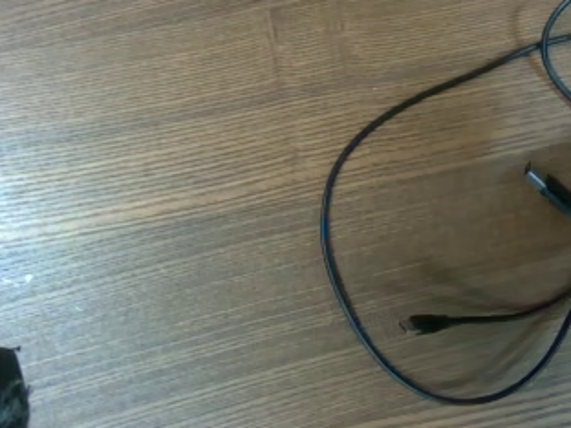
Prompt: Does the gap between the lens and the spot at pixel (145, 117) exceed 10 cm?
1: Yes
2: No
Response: 1

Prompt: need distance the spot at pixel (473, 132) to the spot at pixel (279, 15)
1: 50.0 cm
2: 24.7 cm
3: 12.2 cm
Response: 3

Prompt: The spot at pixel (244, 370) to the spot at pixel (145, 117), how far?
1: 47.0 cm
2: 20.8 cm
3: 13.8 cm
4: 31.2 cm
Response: 3

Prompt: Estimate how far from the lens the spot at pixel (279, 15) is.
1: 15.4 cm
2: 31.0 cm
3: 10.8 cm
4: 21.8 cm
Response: 2

